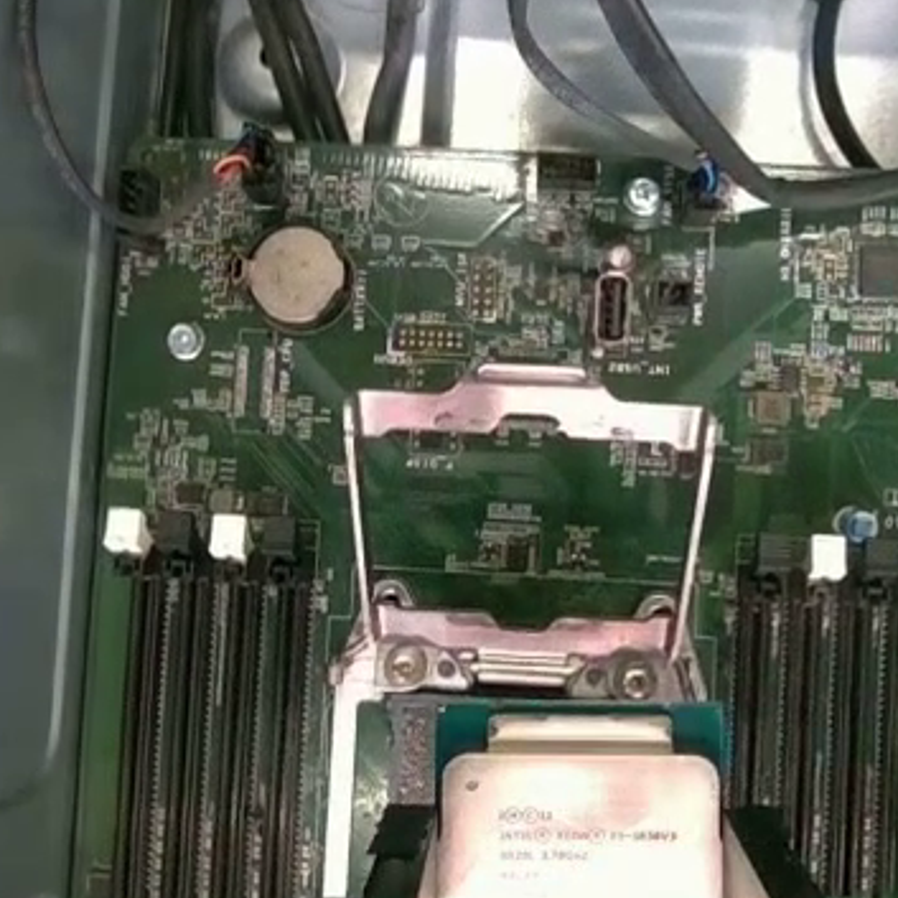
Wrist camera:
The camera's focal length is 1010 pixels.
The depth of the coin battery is 21 centimeters.
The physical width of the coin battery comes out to 2 centimeters.
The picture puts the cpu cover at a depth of 21 centimeters.
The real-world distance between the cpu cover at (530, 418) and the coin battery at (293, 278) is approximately 6 centimeters.
